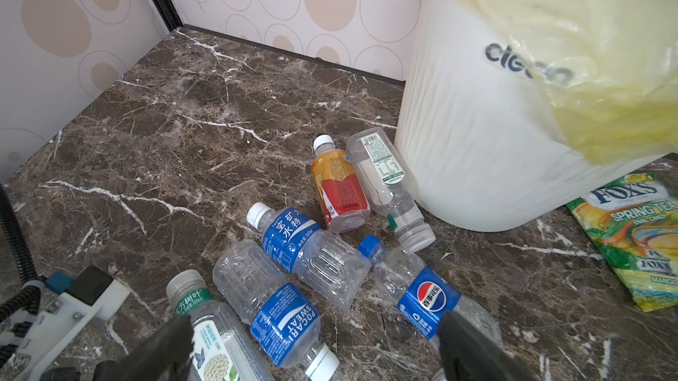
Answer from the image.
Keeping the white-green label at (385, 162) fixed, does the gripper need to slide rightward to come in line with it?
=> Yes.
Will moving the gripper forward by 44 centimeters undershoot the white-green label at (385, 162) at the fingertips?
=> No.
Toward the white-green label at (385, 162), does the white cap at (322, 368) need to move up or down in the image?
=> Up.
